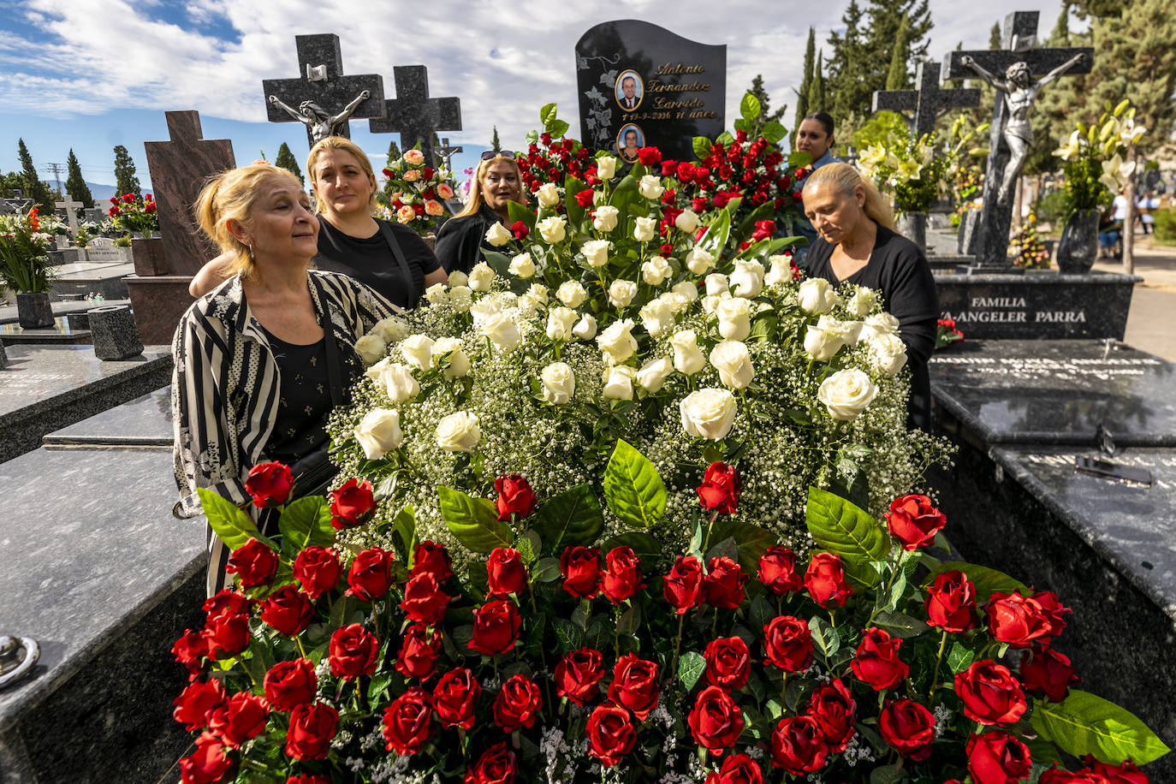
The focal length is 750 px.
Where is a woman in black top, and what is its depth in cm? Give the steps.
Pixel: (874, 264)
Opposite edges: (822, 166), (928, 429)
Size in pixels = sqrt((928 - 822)**2 + (429 - 166)**2) = 284 px
Real size ~ 81.2 cm
Depth = focal length * real size / size in pixels = 750 * 81.2 / 284 = 214.4 cm
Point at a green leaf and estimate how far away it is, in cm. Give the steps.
Pixel: (846, 534)
Opposite edges: (809, 488), (880, 579)
Size in pixels = sqrt((880 - 809)**2 + (579 - 488)**2) = 115 px
Real size ~ 16.0 cm
Depth = focal length * real size / size in pixels = 750 * 16.0 / 115 = 104.3 cm
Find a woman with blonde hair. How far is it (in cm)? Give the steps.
Pixel: (264, 347)
Opposite edges: (221, 586), (285, 170)
Size in pixels = sqrt((285 - 221)**2 + (586 - 170)**2) = 421 px
Real size ~ 93.2 cm
Depth = focal length * real size / size in pixels = 750 * 93.2 / 421 = 166.0 cm
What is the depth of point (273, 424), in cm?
164.2
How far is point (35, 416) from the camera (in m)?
3.197
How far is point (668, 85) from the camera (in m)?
2.975
